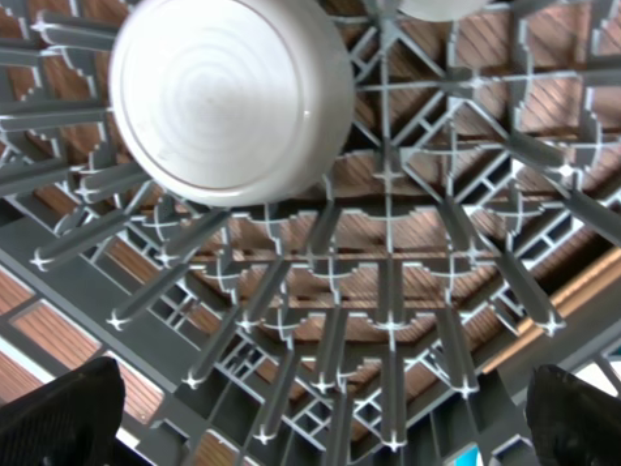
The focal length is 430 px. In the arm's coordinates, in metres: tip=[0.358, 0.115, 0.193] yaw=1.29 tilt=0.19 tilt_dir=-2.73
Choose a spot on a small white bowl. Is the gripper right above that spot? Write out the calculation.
Small white bowl: pixel (231, 88)
Going straight down, the gripper lands at: (362, 195)
Error right in the image ≈ -0.054 m
Error up in the image ≈ 0.064 m
Image right, in the arm's axes = (cos(yaw), sin(yaw)) = (cos(1.29), sin(1.29)) = (0.277, 0.961)
Image up, in the arm's axes = (-sin(yaw), cos(yaw)) = (-0.961, 0.277)
Move = error right × image right + error up × image up = -0.054 × (0.277, 0.961) + 0.064 × (-0.961, 0.277) = (-0.076, -0.034) m
Goal = tip + move = (0.358, 0.115) + (-0.076, -0.034) = (0.282, 0.081) m
Length of the move = √((-0.076)² + (-0.034)²) = 0.083 m
Lined up (within 0.02 m)? 0.083 ≥ 0.02, so no
